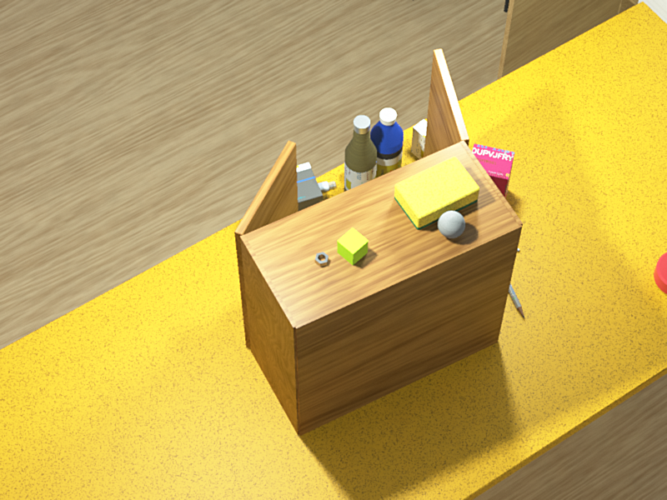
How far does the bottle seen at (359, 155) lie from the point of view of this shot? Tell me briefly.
I'd estimate 8.5 feet.
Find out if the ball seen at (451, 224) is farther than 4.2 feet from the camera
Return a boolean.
True
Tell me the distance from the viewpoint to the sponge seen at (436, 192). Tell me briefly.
Approximately 7.3 feet.
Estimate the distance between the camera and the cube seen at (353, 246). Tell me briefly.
It's 7.2 feet away.
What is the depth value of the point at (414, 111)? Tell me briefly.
Looks like 12.3 feet.
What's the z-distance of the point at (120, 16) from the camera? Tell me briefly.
The point at (120, 16) sits about 12.8 feet away.
